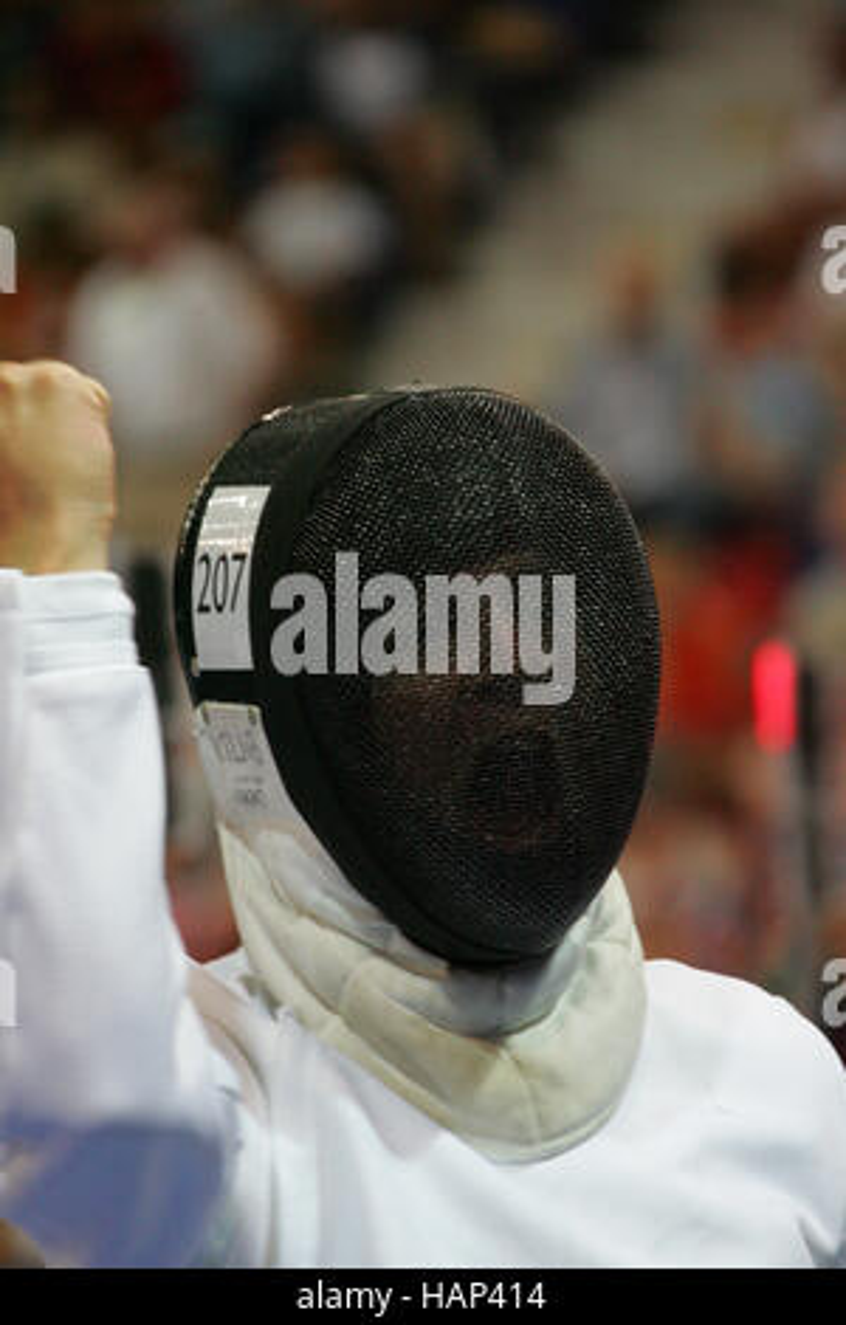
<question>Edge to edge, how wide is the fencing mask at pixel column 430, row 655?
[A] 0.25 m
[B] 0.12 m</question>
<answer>A</answer>
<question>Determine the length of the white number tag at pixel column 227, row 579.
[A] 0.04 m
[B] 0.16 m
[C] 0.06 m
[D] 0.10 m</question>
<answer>D</answer>
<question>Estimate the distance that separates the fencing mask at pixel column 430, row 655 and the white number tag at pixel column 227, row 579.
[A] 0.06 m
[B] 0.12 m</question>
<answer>B</answer>
